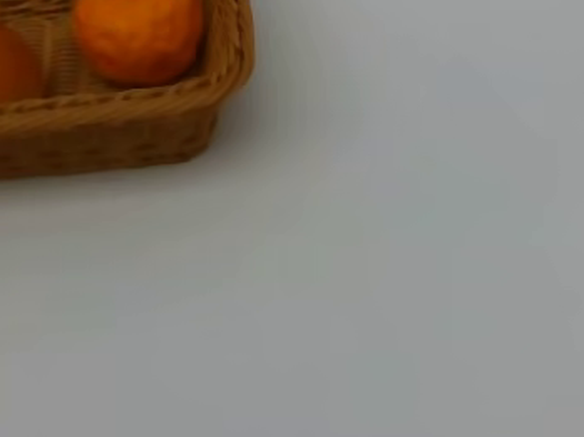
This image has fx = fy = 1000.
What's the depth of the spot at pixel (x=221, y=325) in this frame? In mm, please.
487 millimetres.
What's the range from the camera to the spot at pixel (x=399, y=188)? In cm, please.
55 centimetres.
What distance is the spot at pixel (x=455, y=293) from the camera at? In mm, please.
497 millimetres.
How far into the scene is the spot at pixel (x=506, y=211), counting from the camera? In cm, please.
54 centimetres.
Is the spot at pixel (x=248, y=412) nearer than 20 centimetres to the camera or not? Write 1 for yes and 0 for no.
0
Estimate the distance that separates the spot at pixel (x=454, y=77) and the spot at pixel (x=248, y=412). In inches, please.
11 inches.
